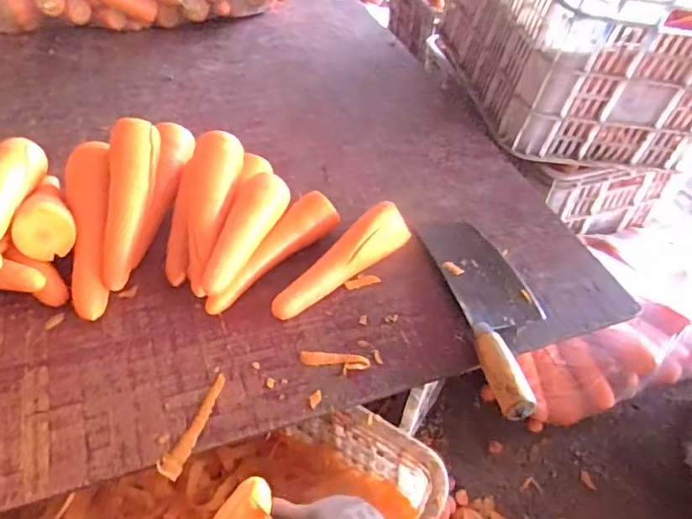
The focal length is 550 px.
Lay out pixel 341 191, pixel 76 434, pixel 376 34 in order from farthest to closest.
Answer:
pixel 376 34
pixel 341 191
pixel 76 434

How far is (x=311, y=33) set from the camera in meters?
1.027

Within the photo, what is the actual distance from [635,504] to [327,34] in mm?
937

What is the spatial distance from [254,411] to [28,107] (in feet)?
2.020

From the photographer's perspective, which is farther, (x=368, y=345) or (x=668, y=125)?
(x=668, y=125)

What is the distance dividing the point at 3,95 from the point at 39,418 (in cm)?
57.2

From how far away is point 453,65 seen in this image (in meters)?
1.034

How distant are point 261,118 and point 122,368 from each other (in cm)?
44.7

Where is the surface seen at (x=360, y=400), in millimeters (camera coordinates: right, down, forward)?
(14, 134, 521)

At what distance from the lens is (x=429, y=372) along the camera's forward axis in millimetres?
538

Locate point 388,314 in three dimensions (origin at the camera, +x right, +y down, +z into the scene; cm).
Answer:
(4.5, 5.9, 58.6)

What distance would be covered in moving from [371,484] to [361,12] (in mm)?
891

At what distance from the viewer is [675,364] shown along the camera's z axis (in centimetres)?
82.6

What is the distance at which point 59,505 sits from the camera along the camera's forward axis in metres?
0.580

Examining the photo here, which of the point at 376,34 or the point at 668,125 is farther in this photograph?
the point at 376,34

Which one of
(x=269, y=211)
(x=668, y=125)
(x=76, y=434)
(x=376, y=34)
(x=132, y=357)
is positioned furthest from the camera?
(x=376, y=34)

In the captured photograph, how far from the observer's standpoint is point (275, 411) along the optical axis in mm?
508

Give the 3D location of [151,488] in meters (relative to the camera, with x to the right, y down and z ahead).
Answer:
(-0.229, 0.269, 0.643)

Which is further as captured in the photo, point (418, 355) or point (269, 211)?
point (269, 211)

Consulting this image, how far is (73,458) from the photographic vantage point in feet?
1.541

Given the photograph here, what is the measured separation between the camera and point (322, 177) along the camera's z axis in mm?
737

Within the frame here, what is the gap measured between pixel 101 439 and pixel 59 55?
725 mm

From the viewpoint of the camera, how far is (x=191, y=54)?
950 mm
